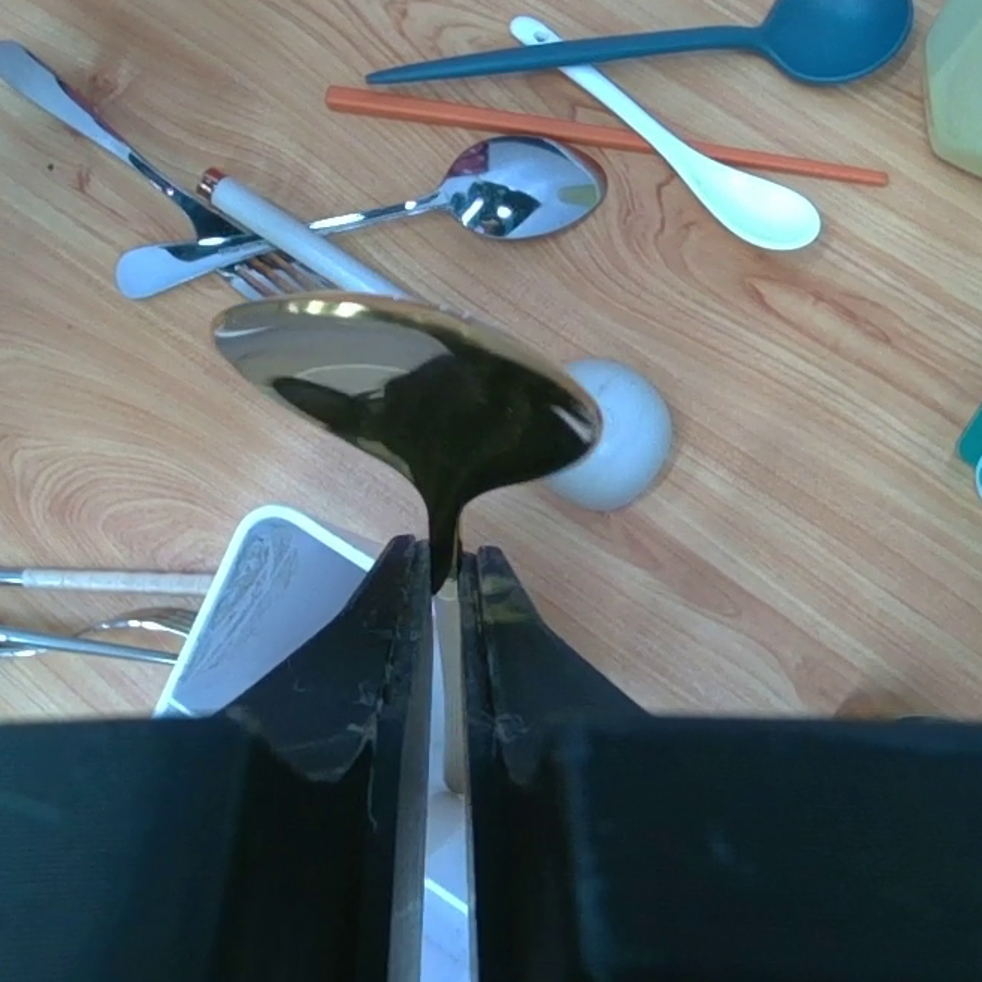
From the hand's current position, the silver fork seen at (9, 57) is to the left.
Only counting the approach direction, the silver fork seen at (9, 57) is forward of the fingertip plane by 253mm.
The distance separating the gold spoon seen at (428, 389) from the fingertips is 40mm.
